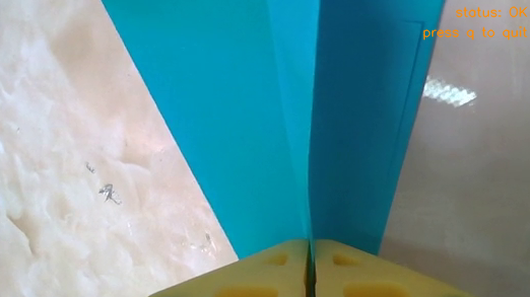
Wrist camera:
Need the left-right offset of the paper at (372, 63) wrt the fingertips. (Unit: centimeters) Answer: I'd say 1.3 centimetres right.
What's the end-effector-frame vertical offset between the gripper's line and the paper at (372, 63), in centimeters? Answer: You need 4.2 centimetres up.
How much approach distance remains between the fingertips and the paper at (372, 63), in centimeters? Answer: Close to 1.7 centimetres.
